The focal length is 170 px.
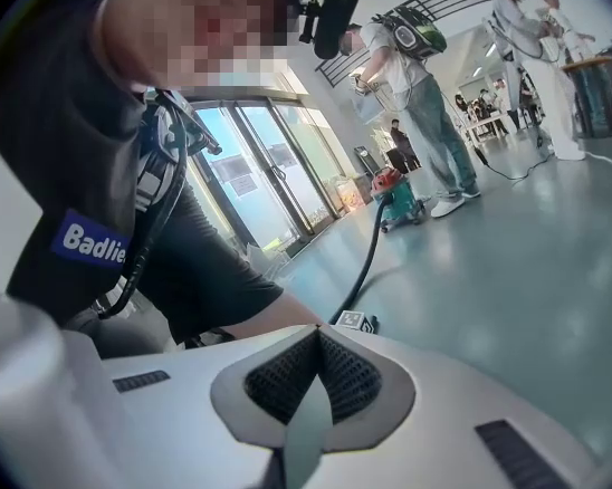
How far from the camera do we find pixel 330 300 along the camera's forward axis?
3.070ft

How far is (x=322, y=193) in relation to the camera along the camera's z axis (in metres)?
2.81

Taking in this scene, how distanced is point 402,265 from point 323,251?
1.04 meters

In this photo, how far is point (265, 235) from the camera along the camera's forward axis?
6.653 ft

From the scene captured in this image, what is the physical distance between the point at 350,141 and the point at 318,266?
3.25 metres

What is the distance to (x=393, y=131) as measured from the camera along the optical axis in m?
3.84

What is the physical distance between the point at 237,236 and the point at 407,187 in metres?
1.67

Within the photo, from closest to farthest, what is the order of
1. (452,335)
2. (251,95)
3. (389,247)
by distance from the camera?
(452,335), (389,247), (251,95)

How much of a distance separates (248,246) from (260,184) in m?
1.12

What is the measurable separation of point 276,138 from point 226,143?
871 millimetres

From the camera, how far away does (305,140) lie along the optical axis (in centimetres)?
286.7

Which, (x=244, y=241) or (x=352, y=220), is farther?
(x=352, y=220)

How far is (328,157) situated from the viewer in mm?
3225

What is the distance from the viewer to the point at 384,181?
112.6 centimetres

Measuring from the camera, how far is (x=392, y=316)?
0.58 meters

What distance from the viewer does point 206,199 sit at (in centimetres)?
165.9

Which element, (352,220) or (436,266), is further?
(352,220)

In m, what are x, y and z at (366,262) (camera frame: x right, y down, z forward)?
(0.343, 0.104, 0.912)

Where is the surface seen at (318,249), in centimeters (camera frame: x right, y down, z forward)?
(14.8, 5.8, 195.8)

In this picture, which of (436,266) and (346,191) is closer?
(436,266)

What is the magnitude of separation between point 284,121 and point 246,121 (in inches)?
29.93

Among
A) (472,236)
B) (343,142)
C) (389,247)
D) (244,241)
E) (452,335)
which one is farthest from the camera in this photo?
(343,142)

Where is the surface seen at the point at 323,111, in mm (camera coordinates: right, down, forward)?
(314, -2797, 2996)
